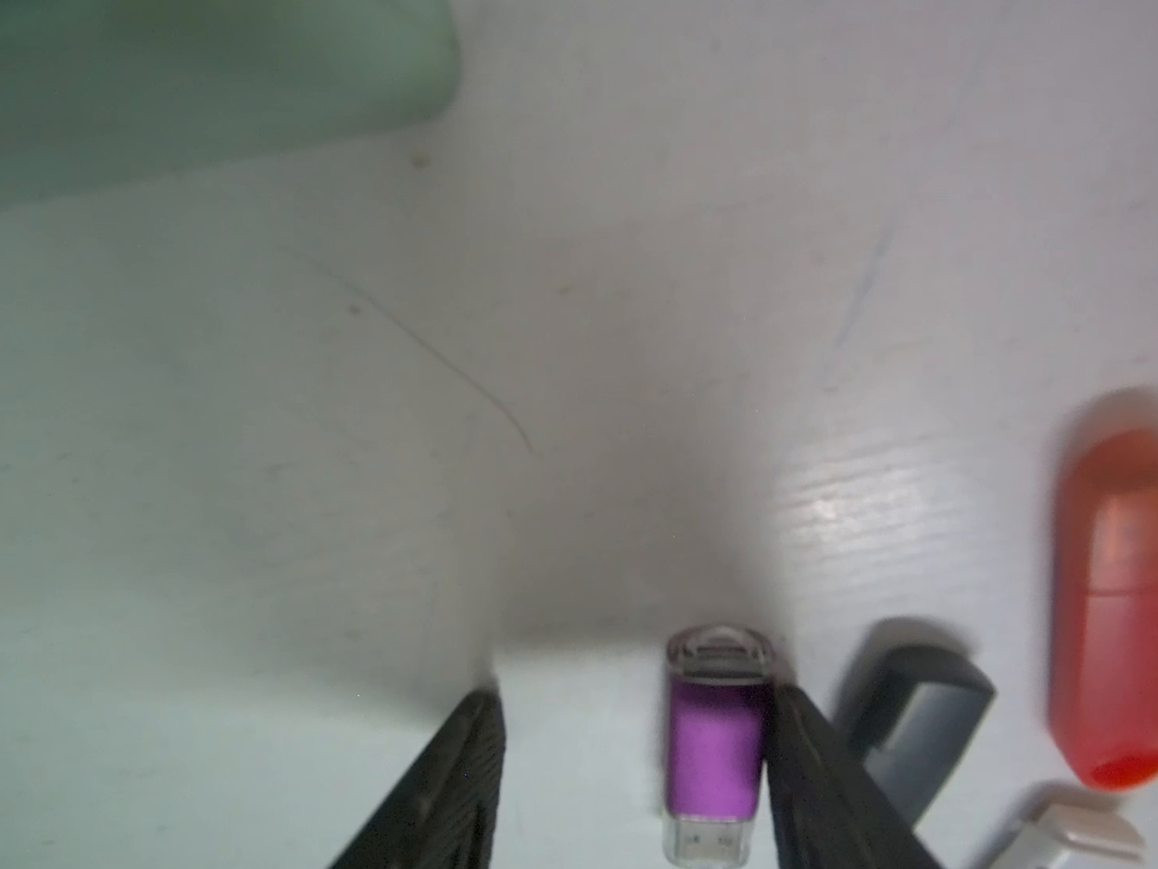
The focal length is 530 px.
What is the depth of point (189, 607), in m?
0.09
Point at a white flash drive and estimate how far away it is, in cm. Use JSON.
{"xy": [1078, 851], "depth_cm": 9.8}
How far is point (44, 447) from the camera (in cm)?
7.5
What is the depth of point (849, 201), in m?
0.06
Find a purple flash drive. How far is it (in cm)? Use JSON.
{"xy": [717, 658], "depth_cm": 8.6}
